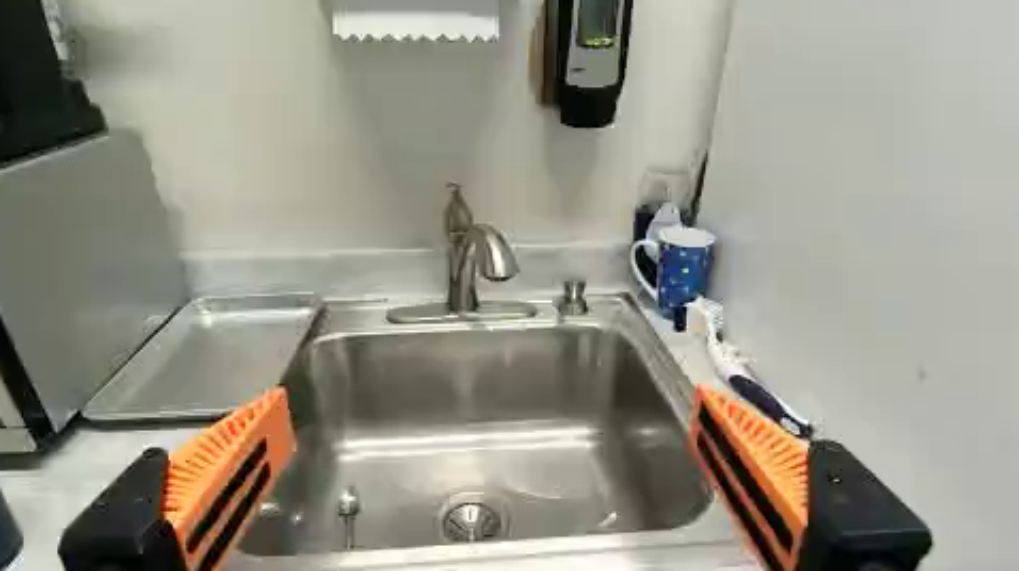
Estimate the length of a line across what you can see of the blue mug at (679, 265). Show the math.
Actual span ≈ 11.8 cm
Endpoints: (657, 234), (700, 293)
Apparent span = √((700 - 657)² + (293 - 234)²) = 73 px
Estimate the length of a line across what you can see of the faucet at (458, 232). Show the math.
Actual span ≈ 22.7 cm
Endpoints: (456, 183), (462, 318)
Apparent span = √((462 - 456)² + (318 - 183)²) = 135 px
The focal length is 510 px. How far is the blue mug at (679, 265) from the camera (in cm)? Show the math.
Depth = focal length × actual span / apparent span = 510 × 11.8 / 73 = 82.4 cm
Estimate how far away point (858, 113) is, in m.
0.528
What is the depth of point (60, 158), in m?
0.603
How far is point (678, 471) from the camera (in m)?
0.611
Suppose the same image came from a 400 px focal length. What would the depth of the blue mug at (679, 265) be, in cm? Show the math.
Depth = focal length × actual span / apparent span = 400 × 11.8 / 73 = 64.7 cm
